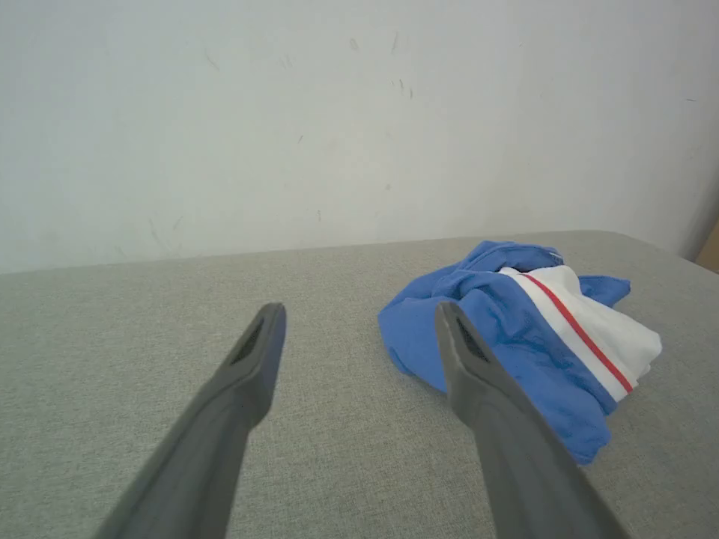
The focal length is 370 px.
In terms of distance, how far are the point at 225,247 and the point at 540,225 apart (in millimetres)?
662

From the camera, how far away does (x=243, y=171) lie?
0.59 m

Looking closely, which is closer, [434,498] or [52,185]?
[434,498]

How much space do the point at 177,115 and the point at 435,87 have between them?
0.40 meters

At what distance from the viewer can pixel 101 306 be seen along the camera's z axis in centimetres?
36.1

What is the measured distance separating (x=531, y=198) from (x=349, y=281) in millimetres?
546

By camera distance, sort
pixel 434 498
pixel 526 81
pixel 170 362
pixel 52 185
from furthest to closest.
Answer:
pixel 526 81 > pixel 52 185 > pixel 170 362 > pixel 434 498

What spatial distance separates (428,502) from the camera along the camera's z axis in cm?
21.1

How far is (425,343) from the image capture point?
25.8 centimetres

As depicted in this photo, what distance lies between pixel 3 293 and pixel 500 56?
0.76 m

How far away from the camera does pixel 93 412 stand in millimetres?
249

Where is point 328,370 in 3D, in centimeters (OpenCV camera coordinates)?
(-2.4, 7.8, 28.5)

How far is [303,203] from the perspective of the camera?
64.6 cm

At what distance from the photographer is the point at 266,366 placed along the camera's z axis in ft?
0.28

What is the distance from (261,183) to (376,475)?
50.2 centimetres

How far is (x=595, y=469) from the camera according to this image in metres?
0.23

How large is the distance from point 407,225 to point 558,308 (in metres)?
0.50

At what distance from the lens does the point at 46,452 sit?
0.22 m

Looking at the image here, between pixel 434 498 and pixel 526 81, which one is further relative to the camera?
pixel 526 81

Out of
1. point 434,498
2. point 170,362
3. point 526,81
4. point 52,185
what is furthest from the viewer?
point 526,81

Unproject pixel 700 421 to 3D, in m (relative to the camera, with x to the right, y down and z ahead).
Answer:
(0.263, 0.118, 0.268)

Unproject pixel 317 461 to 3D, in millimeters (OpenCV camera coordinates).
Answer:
(-26, 116, 226)
